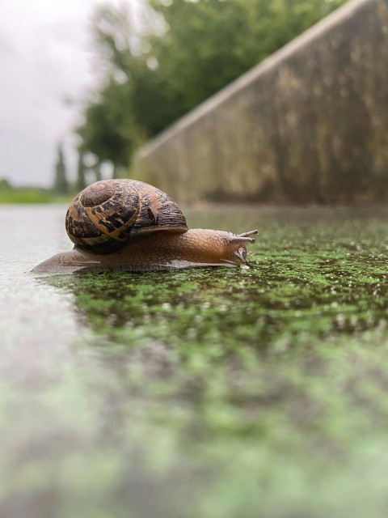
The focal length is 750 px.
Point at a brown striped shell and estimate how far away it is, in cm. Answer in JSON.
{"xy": [120, 214], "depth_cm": 19.2}
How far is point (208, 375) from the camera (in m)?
0.113
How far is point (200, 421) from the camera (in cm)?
10.4
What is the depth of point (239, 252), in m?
0.190
